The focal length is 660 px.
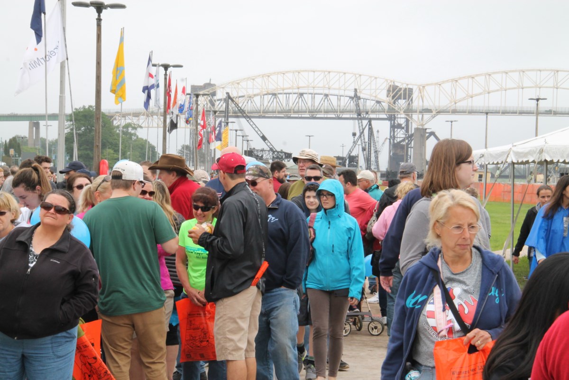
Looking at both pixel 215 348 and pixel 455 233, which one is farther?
pixel 215 348

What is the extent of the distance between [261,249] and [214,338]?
869 millimetres

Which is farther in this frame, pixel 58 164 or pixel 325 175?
pixel 58 164

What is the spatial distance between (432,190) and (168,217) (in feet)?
10.3

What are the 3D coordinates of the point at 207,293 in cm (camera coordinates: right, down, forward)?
(-63, 85, 544)

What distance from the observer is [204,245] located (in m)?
5.30

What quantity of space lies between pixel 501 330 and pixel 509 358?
59 cm

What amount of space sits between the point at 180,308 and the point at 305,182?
336cm

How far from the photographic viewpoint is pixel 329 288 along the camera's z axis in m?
6.88

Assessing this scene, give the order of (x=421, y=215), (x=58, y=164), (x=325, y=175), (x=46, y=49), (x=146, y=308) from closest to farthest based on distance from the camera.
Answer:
1. (x=421, y=215)
2. (x=146, y=308)
3. (x=325, y=175)
4. (x=46, y=49)
5. (x=58, y=164)

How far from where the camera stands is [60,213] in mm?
4598

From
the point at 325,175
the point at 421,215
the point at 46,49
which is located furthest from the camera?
the point at 46,49

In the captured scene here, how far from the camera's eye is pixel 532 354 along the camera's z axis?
2.77 meters

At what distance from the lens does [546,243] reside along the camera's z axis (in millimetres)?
8969

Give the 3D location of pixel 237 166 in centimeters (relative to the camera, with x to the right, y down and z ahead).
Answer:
(-40, -20, 554)

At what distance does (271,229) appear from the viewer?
6145 millimetres

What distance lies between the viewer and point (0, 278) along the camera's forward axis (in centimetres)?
438

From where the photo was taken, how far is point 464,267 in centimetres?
359

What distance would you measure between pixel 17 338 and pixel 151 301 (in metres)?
1.32

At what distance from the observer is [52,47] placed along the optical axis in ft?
59.2

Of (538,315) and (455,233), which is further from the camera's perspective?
(455,233)

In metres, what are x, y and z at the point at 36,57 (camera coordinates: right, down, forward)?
(-6.59, -3.51, 17.53)

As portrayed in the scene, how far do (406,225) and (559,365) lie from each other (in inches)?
89.5
